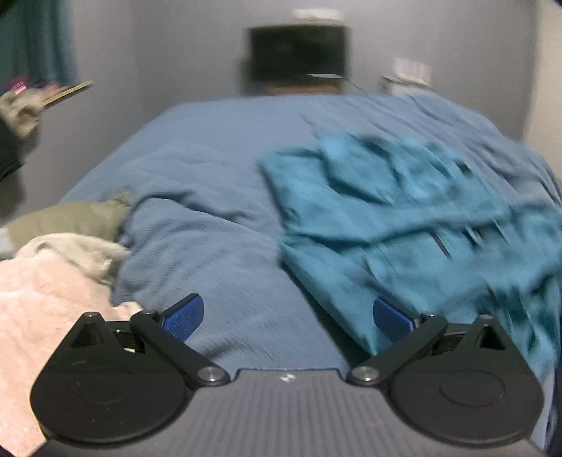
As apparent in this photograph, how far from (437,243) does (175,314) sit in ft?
1.548

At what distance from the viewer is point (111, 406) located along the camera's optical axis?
0.040 m

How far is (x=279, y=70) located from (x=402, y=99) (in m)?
1.100

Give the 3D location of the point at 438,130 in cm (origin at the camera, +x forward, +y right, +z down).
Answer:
(83.3, 60.8, -41.4)

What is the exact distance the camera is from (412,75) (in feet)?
5.716

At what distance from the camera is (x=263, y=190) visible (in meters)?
0.561

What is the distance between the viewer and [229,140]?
75.5cm

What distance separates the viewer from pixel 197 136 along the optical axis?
80.5 cm

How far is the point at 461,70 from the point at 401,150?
2.022 meters

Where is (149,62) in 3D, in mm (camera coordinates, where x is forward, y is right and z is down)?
(1826, -1284, -1663)

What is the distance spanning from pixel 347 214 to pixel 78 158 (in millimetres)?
1961

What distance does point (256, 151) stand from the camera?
0.687 metres

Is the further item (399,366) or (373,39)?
(373,39)

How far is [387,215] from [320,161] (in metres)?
0.231

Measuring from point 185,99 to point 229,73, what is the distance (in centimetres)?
49.9

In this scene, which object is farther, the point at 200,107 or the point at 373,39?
the point at 373,39

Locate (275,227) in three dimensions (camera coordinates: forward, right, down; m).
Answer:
(0.483, -0.016, -0.017)

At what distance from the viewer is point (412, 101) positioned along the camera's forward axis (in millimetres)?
1108

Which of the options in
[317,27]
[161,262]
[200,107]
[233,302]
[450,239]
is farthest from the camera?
[317,27]

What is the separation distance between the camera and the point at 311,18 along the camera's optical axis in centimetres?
156.4

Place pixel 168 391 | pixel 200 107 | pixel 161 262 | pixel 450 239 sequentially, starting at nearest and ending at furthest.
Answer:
pixel 168 391
pixel 161 262
pixel 450 239
pixel 200 107

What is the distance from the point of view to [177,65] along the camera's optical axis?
1.871 m
